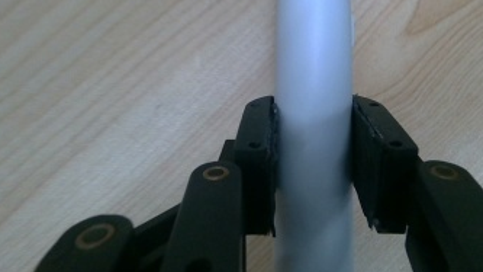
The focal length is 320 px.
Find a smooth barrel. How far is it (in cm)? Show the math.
Pixel: (312, 249)
Edge pixels: (279, 104), (350, 104)
Apparent size = 350 - 279 = 71 px
Physical size ≈ 2.2 cm
Distance from the camera = focal length * physical size / apparent size = 320 * 2.2 / 71 = 9.9 cm
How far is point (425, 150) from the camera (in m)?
0.137
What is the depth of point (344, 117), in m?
0.095
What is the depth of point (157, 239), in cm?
6.7
